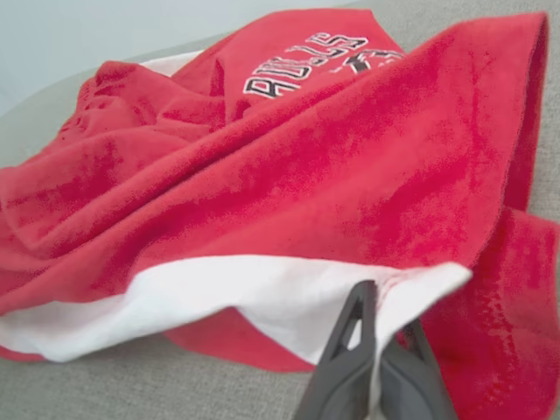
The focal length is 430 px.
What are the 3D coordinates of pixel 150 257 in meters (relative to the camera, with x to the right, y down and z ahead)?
(-0.045, 0.018, 0.165)

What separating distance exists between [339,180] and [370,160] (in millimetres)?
11

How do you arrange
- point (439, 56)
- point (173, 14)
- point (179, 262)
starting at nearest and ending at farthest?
point (439, 56) < point (179, 262) < point (173, 14)

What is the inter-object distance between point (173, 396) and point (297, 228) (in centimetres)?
8.5

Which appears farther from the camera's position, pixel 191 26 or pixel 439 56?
pixel 191 26

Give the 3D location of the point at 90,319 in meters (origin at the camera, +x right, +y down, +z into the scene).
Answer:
(-0.071, 0.043, 0.180)

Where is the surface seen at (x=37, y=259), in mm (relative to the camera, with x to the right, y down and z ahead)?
(-93, 21, 192)

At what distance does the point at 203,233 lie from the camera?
0.510ft

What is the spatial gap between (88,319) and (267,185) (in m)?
0.09

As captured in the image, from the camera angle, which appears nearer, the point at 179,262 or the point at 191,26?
the point at 179,262

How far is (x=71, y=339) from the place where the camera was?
7.20 inches

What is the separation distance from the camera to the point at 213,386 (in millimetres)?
157

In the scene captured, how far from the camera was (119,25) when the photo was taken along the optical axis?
2.952 ft

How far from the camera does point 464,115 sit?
0.369 ft

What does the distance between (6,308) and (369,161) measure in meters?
0.15

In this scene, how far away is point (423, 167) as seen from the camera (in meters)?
0.11

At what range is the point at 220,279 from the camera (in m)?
0.14

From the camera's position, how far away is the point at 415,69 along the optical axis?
119 millimetres

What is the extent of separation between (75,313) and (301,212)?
107 millimetres

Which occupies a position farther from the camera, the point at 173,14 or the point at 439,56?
the point at 173,14

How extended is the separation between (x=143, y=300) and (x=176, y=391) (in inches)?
1.46

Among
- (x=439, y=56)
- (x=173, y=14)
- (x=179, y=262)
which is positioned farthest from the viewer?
(x=173, y=14)

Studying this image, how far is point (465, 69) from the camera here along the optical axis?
0.11 metres
